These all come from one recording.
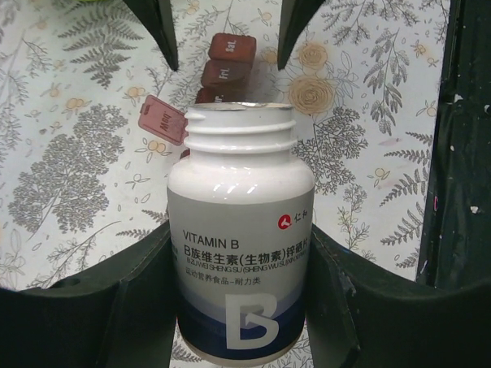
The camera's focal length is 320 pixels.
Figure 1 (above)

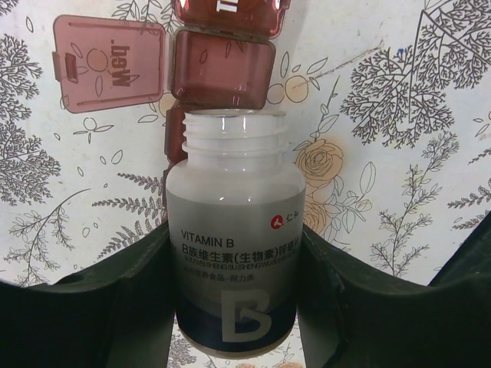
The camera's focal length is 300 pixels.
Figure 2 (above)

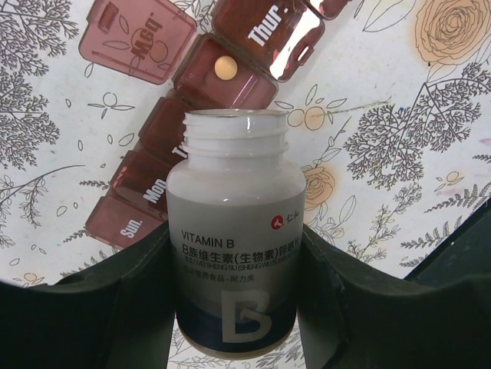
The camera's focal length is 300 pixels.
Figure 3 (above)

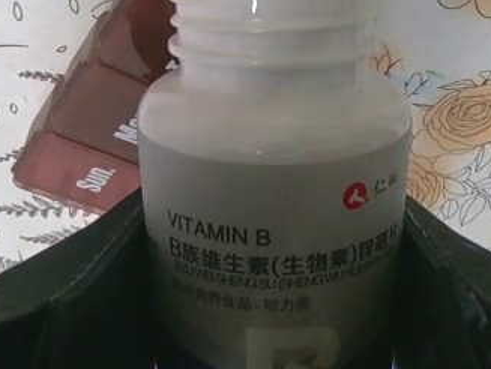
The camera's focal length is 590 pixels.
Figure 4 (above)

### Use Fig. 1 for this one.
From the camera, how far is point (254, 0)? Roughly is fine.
Approximately 320 millimetres.

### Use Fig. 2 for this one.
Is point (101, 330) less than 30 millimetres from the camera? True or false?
False.

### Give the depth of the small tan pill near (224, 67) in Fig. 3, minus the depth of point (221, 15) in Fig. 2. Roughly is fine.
32 millimetres.

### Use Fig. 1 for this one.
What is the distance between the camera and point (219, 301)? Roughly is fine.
Approximately 98 millimetres.

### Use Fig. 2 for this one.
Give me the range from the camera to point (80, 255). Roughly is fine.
Approximately 195 millimetres.

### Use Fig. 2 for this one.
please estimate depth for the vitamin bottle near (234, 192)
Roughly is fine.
Approximately 88 millimetres.

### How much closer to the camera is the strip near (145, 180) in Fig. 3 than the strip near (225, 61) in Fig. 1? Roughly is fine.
126 millimetres.

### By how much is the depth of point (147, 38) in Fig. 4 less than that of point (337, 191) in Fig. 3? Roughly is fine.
52 millimetres.

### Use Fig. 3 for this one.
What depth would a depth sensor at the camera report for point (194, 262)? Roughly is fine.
Approximately 98 millimetres.

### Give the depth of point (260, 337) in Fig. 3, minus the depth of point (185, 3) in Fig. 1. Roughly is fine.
-220 millimetres.

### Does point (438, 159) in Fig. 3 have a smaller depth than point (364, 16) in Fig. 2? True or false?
False.

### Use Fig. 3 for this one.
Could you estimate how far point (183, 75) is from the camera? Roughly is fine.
Approximately 139 millimetres.

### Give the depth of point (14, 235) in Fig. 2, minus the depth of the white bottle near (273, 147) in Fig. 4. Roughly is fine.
98 millimetres.

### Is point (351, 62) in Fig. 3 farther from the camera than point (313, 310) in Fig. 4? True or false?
True.

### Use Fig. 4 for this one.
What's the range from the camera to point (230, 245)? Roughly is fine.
Approximately 95 millimetres.

